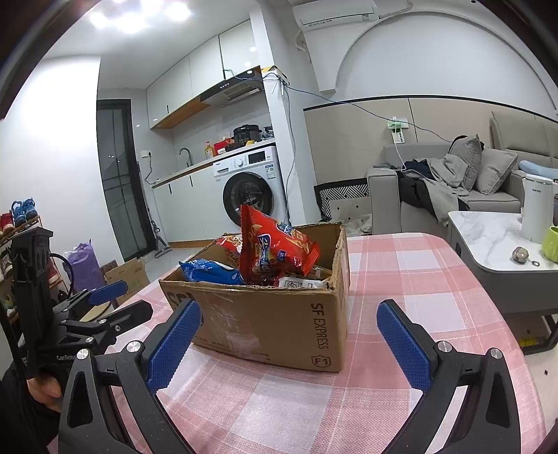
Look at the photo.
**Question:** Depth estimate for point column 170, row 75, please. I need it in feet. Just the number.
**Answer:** 6.0

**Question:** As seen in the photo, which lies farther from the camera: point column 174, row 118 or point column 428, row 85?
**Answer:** point column 174, row 118

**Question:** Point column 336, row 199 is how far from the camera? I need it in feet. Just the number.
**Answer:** 6.9

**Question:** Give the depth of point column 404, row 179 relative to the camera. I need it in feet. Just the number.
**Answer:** 4.0

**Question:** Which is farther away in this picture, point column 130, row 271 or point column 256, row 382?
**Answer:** point column 130, row 271

